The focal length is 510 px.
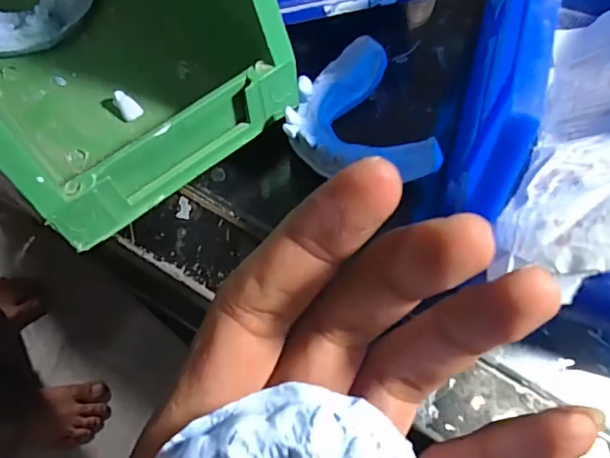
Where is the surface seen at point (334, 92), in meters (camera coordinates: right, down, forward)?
(0.013, -0.057, 0.213)

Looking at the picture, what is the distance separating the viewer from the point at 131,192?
18.3 centimetres

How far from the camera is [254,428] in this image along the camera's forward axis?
9.9 centimetres

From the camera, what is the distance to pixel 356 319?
122mm

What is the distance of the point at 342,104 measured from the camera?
8.57 inches

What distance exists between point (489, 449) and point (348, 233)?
57mm

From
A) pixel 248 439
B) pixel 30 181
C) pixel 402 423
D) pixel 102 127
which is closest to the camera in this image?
pixel 248 439

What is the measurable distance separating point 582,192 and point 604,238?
2.5 cm

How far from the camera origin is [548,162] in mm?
175

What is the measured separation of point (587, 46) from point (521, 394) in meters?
0.155

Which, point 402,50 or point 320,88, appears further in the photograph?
point 402,50

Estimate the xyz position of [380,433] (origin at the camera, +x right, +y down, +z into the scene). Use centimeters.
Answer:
(1.5, 4.2, 10.4)

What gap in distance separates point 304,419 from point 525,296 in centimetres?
5.0

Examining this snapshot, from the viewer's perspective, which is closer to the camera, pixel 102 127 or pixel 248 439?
pixel 248 439

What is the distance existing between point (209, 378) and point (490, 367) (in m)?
0.115

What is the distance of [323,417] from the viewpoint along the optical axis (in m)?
0.100

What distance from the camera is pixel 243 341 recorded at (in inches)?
4.74

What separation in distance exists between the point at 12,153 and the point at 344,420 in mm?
116

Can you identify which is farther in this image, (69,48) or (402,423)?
(69,48)

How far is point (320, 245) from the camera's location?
4.49 inches

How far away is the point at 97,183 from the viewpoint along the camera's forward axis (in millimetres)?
166

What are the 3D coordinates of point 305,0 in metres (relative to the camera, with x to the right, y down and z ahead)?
(0.001, -0.097, 0.217)

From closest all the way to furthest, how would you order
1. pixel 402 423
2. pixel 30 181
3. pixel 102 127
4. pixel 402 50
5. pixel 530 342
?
1. pixel 402 423
2. pixel 30 181
3. pixel 530 342
4. pixel 102 127
5. pixel 402 50
